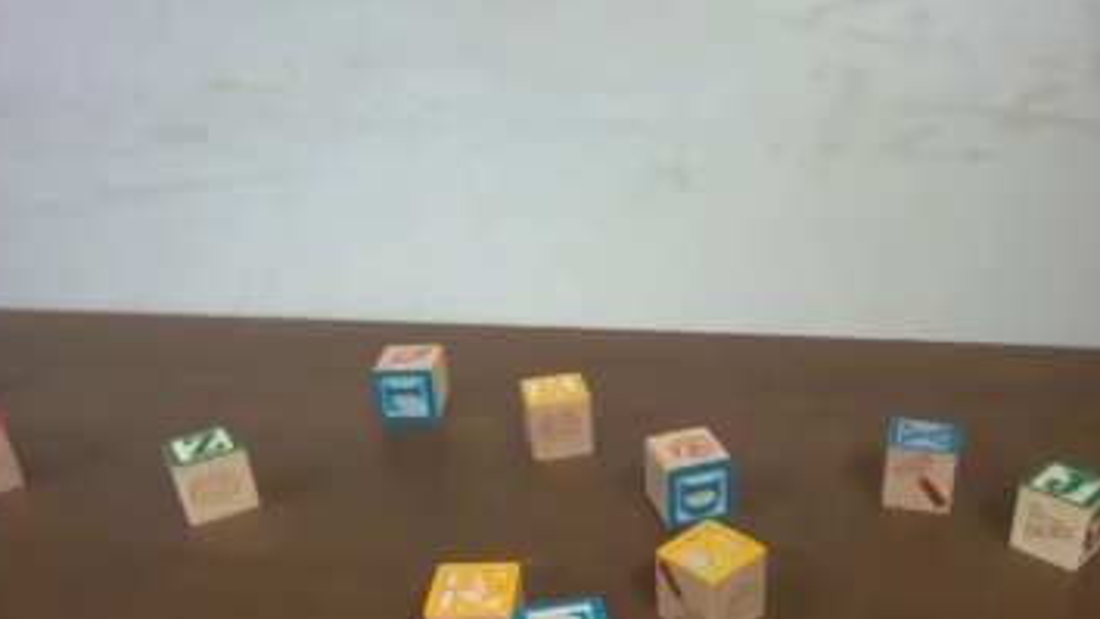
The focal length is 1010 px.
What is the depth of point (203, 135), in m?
0.602
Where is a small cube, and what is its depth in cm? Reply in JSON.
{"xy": [1067, 499], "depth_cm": 40.6}
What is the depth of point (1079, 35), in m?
0.525
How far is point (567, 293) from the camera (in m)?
0.630
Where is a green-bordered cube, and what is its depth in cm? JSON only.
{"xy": [203, 455], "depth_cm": 44.2}
